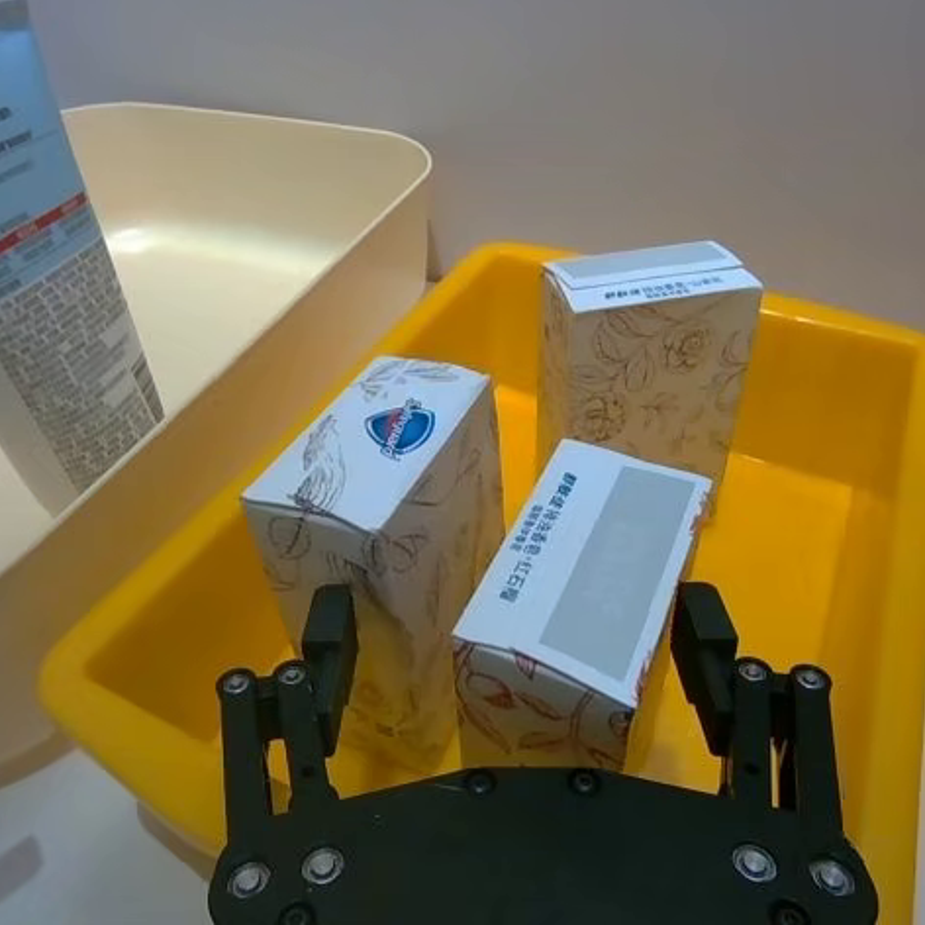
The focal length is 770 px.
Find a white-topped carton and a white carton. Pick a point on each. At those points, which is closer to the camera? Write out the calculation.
White-topped carton: pixel (647, 336), depth ≈ 23.0 cm
White carton: pixel (559, 630), depth ≈ 13.8 cm
Depths: 13.8 < 23.0
Closer to the camera: white carton
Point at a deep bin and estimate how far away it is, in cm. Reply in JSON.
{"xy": [816, 543], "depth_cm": 28.4}
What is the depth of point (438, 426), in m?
0.178
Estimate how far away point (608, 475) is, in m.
0.168
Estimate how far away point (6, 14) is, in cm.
20.9
